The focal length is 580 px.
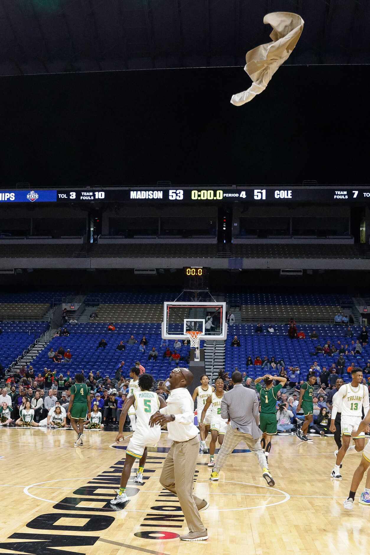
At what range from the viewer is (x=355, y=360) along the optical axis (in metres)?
27.4

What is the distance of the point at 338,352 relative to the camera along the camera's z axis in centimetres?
2889

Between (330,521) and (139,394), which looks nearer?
(330,521)

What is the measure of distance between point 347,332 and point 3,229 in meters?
24.6

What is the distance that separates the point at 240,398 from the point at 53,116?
30.2 metres

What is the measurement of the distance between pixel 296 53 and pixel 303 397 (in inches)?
889

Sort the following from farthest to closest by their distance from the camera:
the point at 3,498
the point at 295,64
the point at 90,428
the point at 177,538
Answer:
the point at 295,64, the point at 90,428, the point at 3,498, the point at 177,538

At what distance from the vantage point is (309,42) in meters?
32.0

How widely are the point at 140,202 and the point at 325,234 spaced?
12.8 metres

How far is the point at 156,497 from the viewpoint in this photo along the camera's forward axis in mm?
9305

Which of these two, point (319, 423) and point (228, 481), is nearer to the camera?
point (228, 481)

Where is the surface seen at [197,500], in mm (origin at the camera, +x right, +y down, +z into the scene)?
(169, 2901, 7551)

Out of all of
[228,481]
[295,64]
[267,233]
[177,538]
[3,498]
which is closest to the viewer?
[177,538]

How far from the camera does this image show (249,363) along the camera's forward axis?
27.5m

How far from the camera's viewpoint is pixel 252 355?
2925cm

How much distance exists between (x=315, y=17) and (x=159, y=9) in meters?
8.16

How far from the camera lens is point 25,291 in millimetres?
41031

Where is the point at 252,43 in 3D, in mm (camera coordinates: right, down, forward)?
(3736, -12929, 32000)

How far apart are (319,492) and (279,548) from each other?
389cm

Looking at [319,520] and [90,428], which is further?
[90,428]

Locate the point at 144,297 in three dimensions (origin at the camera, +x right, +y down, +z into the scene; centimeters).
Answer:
(-272, 132, 3894)

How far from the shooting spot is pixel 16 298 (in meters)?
39.6

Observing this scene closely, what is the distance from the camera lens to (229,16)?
101 feet
